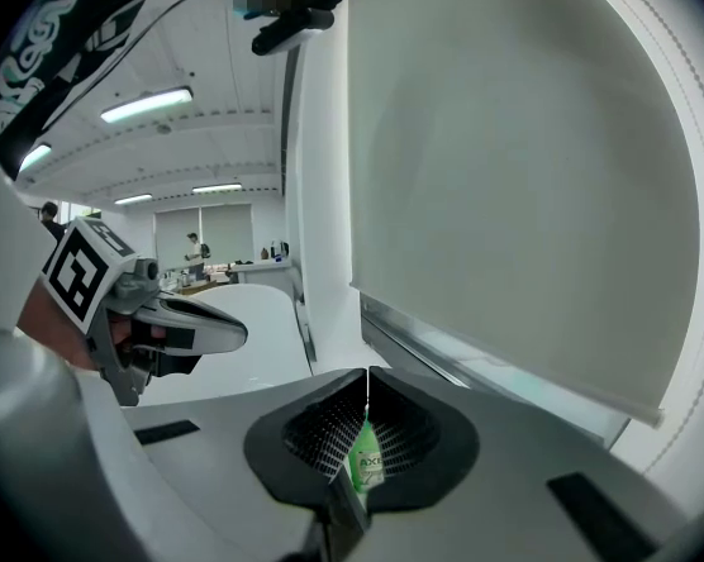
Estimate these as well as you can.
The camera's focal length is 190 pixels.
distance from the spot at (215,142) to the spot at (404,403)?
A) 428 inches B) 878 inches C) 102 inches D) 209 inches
D)
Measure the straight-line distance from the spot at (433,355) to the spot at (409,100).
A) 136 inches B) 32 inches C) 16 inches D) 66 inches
B)
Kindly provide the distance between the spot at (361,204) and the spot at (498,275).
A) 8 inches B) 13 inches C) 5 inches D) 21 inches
D)
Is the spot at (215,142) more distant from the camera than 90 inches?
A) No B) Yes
B)
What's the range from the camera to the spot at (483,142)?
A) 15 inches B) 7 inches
B)
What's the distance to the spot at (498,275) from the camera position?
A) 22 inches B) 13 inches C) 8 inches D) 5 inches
C)
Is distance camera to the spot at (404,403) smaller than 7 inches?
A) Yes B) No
A)
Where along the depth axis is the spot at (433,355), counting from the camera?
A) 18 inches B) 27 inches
B)
